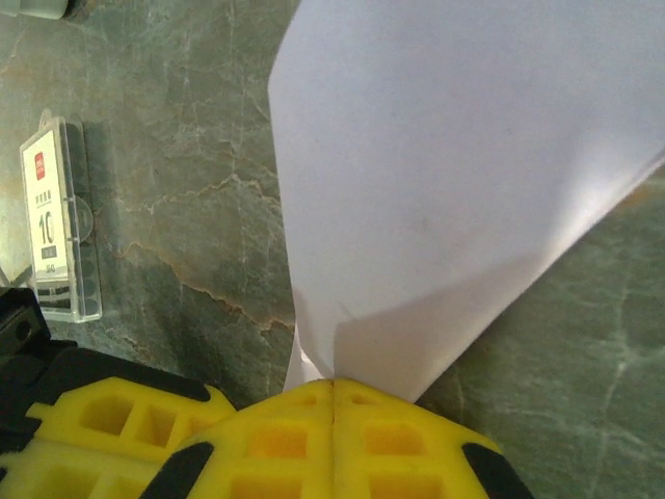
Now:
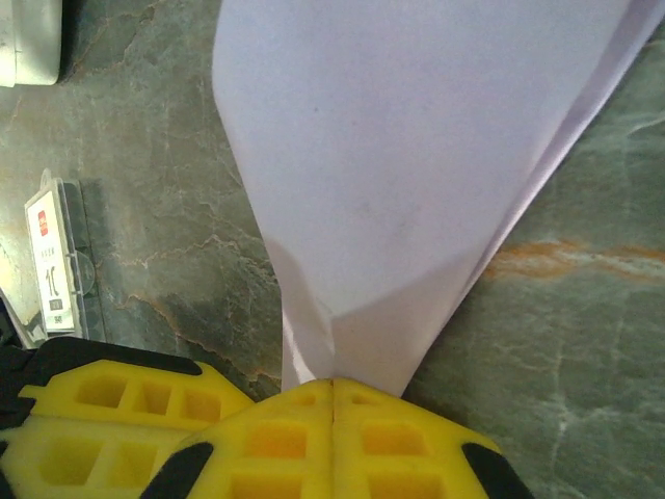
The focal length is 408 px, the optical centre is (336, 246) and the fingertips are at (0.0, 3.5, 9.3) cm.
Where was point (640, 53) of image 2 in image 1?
out of view
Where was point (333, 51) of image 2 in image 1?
out of view
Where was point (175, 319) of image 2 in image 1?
[181, 267]
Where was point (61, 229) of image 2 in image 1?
[60, 171]
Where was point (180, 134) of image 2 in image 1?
[202, 67]
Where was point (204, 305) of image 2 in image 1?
[215, 250]
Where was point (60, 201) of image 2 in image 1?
[61, 141]
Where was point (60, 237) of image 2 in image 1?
[59, 180]
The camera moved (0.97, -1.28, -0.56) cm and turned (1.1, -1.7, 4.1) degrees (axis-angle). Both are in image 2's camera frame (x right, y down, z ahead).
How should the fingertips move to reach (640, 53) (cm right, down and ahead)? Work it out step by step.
Match in image 1: out of view, so can't triangulate
Depth by eye ~ 5.4 cm
Right of the camera = (x - centre x) * depth / focal length = (640 - 336) * 5.4 / 408 = 4.0 cm
Down from the camera = (y - centre y) * depth / focal length = (53 - 246) * 5.4 / 408 = -2.6 cm
From the fingertips = (right, down, depth) - fingertips = (4.0, -2.6, 5.4) - (0.0, 3.5, 9.3) = (4.0, -6.1, -3.9) cm
Between the fingers? no
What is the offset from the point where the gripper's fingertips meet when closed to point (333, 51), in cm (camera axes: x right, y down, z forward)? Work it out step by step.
Match in image 1: out of view, so can't triangulate
Depth by eye ~ 8.6 cm
Right of the camera = (x - centre x) * depth / focal length = (333 - 336) * 8.6 / 408 = -0.1 cm
Down from the camera = (y - centre y) * depth / focal length = (51 - 246) * 8.6 / 408 = -4.1 cm
From the fingertips = (right, down, depth) - fingertips = (-0.1, -4.1, 8.6) - (0.0, 3.5, 9.3) = (-0.1, -7.6, -0.7) cm
Between the fingers? no
